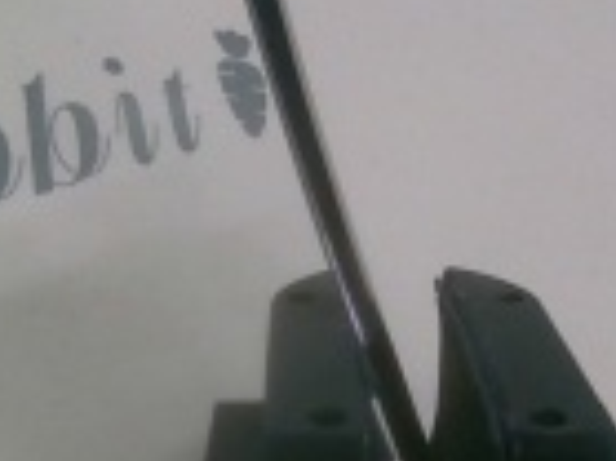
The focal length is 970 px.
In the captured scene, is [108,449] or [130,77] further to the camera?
[130,77]

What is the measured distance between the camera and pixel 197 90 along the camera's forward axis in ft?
0.484

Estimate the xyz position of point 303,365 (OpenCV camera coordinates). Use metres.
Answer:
(0.000, 0.012, 0.086)

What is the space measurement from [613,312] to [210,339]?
83 millimetres

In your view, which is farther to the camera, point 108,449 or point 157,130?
point 157,130

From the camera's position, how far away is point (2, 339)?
11.2cm

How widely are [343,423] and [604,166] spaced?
134mm

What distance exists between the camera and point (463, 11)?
196 mm

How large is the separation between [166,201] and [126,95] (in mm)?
18

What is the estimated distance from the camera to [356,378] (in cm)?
8.4

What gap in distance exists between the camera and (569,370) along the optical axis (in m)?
0.083

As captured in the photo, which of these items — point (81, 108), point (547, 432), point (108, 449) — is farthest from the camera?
point (81, 108)

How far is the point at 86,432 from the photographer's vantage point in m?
0.112

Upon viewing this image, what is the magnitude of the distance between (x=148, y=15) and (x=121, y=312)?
51mm

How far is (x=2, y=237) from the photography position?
0.119 meters

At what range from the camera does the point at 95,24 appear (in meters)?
0.143

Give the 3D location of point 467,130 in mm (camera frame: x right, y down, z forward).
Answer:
(29, -18, 177)

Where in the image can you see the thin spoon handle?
(285, 95)
